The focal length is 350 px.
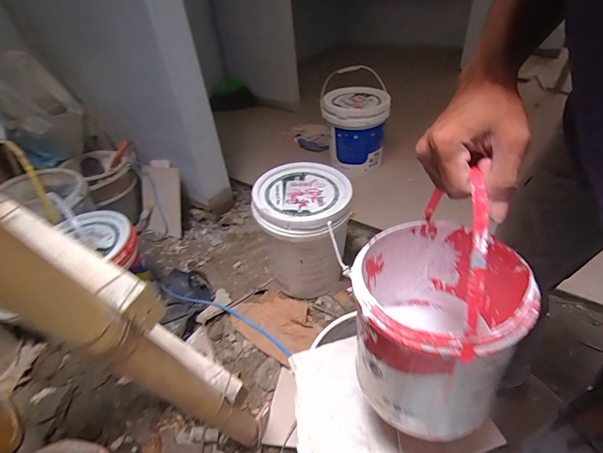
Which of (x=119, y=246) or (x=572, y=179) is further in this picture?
(x=119, y=246)

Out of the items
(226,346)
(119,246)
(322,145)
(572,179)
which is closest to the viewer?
(572,179)

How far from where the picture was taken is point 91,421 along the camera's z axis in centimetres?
98.0

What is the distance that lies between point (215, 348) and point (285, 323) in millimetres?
237

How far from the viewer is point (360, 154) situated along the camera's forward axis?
1.57 metres

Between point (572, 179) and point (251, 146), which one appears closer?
point (572, 179)

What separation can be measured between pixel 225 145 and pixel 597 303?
1.69 metres

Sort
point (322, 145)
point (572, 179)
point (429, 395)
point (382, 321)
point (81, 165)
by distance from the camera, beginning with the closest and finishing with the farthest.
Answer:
1. point (382, 321)
2. point (429, 395)
3. point (572, 179)
4. point (81, 165)
5. point (322, 145)

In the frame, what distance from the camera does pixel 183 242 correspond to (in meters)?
1.48

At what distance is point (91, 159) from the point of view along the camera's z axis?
148.3 cm

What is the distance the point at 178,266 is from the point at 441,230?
1.16m

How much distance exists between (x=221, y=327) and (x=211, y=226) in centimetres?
50.8

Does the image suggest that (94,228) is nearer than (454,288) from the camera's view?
No

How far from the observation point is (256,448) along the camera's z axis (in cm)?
86.9

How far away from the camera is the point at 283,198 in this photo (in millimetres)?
1045

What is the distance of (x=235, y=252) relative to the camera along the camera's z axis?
138.6 cm

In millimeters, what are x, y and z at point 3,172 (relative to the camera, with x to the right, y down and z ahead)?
(-1070, -193, 1253)

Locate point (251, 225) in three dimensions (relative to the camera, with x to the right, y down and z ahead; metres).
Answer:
(-0.216, -0.005, 1.506)

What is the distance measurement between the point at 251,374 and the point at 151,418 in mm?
294

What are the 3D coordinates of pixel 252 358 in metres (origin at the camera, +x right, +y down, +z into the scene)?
(-0.150, 0.406, 1.066)

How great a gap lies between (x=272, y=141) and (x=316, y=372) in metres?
1.55

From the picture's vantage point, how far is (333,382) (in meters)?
0.61

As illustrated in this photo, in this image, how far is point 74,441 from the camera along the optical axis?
774mm
